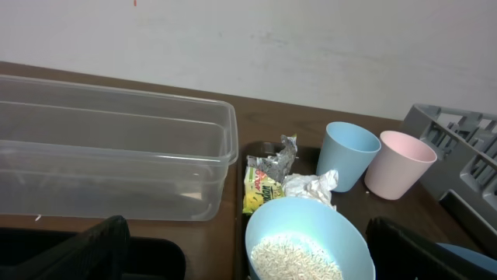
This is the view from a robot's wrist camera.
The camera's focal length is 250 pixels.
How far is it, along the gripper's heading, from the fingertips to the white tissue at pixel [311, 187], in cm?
20.1 cm
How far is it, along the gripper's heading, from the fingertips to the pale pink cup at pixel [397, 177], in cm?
21.7 cm
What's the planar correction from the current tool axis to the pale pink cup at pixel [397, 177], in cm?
right: 20.3 cm, down: 12.5 cm
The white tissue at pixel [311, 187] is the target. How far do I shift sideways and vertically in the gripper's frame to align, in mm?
right: 81 mm, down: 128 mm
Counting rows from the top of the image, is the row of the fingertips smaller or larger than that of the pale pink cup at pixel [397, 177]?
larger
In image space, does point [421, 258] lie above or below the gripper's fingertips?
below
